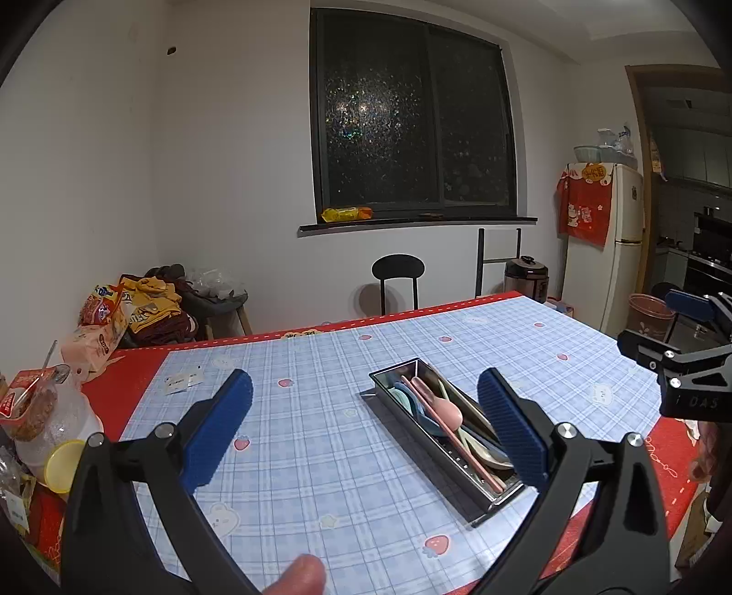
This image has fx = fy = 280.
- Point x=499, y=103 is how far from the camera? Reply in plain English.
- Around 1.51 metres.
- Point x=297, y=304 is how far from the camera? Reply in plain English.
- Around 1.42 metres.
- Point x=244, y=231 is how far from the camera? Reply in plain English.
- Around 1.25 metres.
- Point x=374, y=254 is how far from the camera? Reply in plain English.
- Around 1.47 metres.
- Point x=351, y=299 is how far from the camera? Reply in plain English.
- Around 1.50 metres.
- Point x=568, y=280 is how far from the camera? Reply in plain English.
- Around 1.72 metres.
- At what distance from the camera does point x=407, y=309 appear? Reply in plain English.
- 1.56 metres.
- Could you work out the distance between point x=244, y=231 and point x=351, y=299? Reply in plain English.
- roughly 0.66 metres
